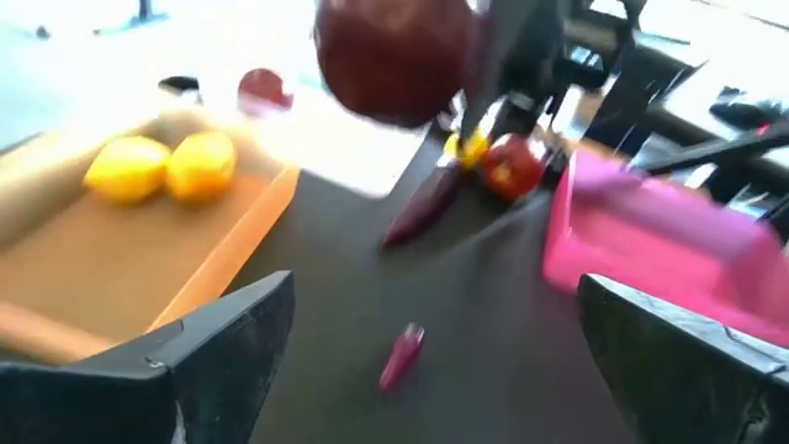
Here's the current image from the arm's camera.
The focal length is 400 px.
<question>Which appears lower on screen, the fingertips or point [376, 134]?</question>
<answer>the fingertips</answer>
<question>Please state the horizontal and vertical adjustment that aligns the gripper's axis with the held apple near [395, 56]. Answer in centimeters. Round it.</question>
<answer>left 1 centimeter; up 6 centimeters</answer>
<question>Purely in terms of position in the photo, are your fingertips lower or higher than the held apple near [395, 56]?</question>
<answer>lower</answer>
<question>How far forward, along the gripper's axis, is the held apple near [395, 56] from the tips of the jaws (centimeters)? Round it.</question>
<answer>8 centimeters</answer>
